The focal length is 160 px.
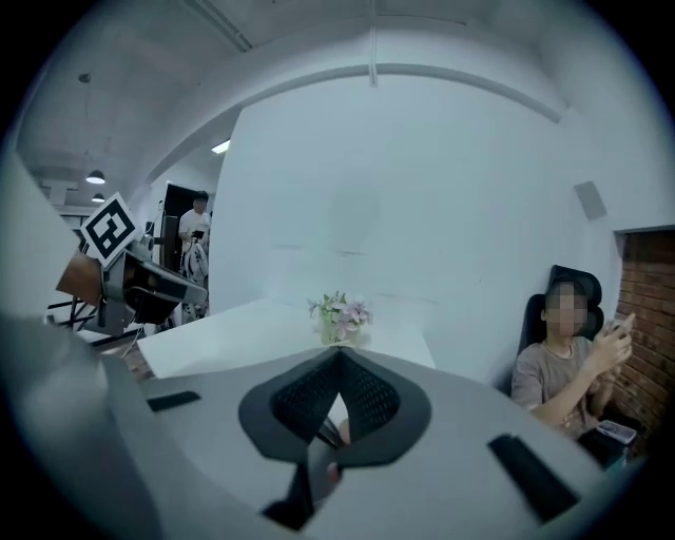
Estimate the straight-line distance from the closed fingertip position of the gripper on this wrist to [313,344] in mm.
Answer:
424

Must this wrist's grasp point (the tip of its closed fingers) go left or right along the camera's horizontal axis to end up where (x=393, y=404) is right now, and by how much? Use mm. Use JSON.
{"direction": "right", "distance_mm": 30}

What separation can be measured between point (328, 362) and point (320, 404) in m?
0.03

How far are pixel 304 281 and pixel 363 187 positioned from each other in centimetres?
50.3

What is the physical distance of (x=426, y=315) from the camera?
1.980 feet

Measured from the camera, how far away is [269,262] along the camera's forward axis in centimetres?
79.6

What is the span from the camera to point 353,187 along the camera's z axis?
0.65m

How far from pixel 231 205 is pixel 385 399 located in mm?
1176

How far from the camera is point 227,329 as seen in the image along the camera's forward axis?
455mm

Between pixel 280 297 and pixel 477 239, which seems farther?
pixel 280 297

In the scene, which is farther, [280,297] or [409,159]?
[280,297]

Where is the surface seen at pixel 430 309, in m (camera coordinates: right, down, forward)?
(0.375, 0.164, 0.597)

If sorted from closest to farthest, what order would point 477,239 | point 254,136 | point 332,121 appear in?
point 477,239 < point 332,121 < point 254,136

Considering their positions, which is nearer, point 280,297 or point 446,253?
point 446,253

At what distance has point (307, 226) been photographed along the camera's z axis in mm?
721

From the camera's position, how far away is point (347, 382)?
0.306 feet

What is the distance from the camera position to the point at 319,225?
70.5 centimetres

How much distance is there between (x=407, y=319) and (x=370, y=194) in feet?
1.80

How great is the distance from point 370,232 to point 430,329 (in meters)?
0.49

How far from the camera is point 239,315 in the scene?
1.872 feet

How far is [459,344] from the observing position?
0.57 m

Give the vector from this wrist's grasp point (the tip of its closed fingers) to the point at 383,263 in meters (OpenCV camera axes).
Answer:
(0.184, -0.081, 0.533)

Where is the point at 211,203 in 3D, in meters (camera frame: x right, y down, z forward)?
(-3.603, -1.876, 3.554)

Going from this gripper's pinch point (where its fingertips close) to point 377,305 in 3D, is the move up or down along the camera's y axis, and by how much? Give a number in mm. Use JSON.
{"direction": "down", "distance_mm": 98}

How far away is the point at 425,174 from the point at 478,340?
756 millimetres

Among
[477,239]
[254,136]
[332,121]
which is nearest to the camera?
[477,239]

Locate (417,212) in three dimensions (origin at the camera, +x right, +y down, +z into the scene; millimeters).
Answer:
(310, -232, 586)
